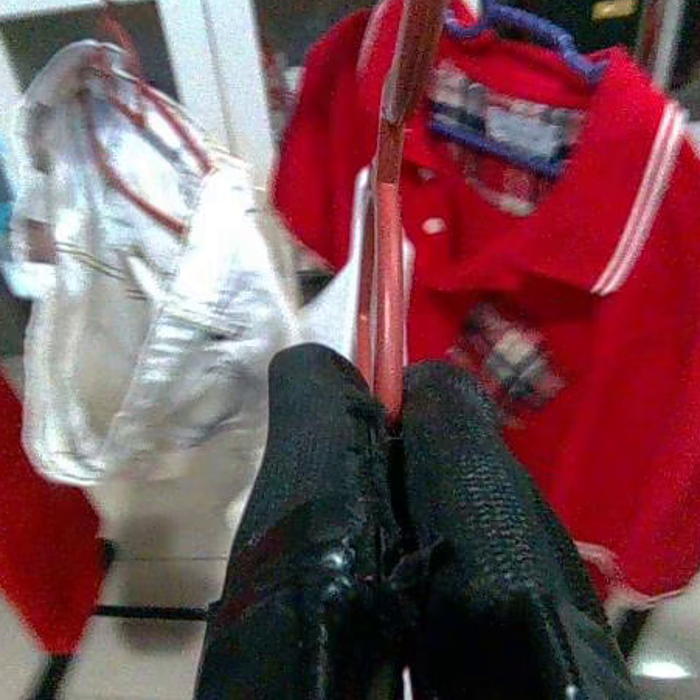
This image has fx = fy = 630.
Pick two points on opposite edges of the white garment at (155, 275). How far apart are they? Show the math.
Actual size ≈ 26.2 cm
Edges: (148, 105), (164, 467)
Size in pixels = √((164 − 148)² + (467 − 105)²) = 362 px
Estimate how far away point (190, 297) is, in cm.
36.3
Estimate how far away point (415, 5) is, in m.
0.084
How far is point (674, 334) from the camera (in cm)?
33.3
